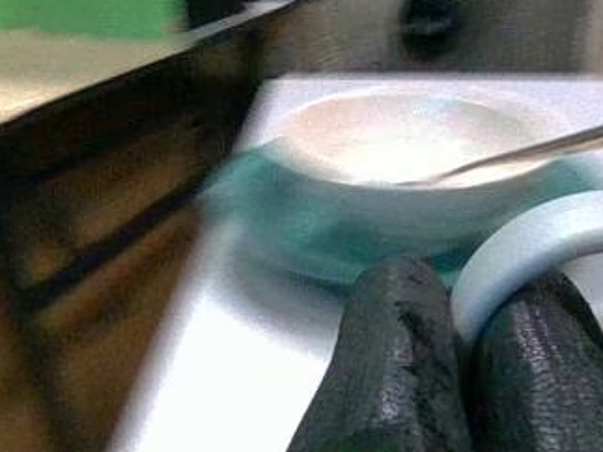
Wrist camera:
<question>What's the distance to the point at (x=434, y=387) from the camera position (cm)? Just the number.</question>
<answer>6.7</answer>
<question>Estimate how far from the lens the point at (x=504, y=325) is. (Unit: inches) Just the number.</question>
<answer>3.0</answer>
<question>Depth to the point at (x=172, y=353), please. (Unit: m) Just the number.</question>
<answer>0.344</answer>
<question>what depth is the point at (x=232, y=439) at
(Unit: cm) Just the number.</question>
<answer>29.2</answer>
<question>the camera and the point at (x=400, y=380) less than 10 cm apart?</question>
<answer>Yes.</answer>
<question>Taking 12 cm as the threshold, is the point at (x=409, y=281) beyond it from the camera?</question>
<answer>No.</answer>
